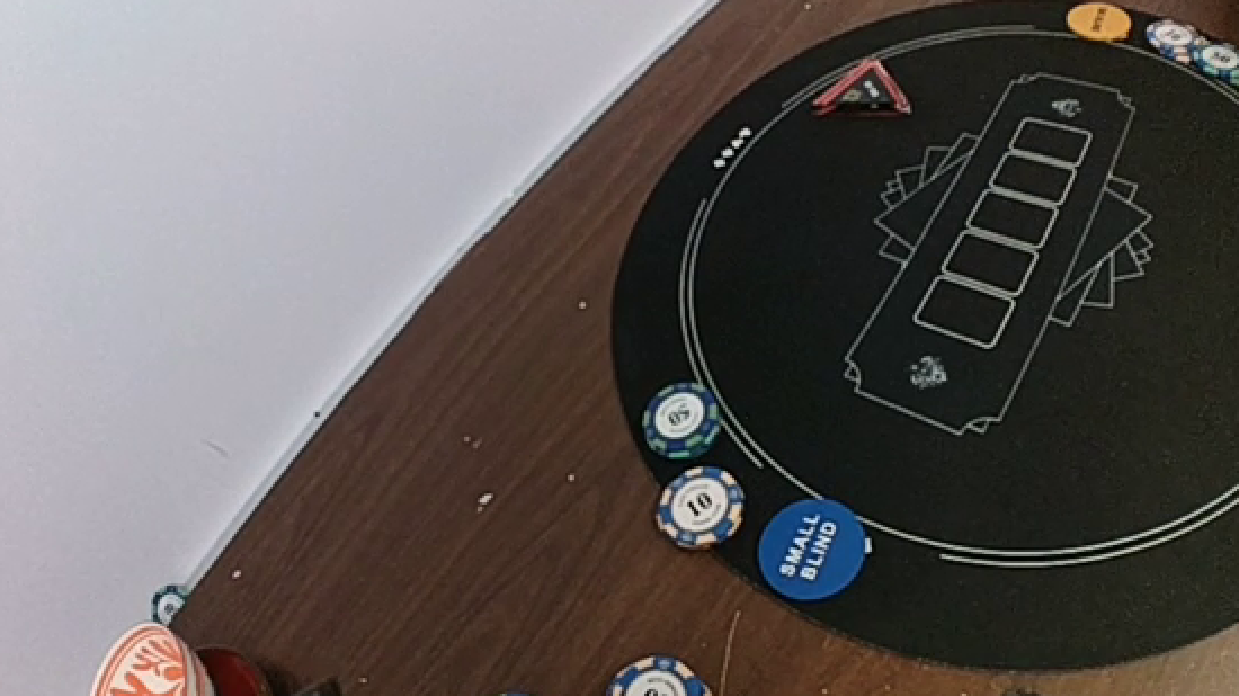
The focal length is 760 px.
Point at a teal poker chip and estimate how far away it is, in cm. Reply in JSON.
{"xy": [679, 417], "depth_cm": 38.6}
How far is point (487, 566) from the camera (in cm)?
39.1
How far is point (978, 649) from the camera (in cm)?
27.4
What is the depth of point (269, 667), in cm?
40.3
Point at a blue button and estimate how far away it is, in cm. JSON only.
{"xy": [814, 541], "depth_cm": 32.7}
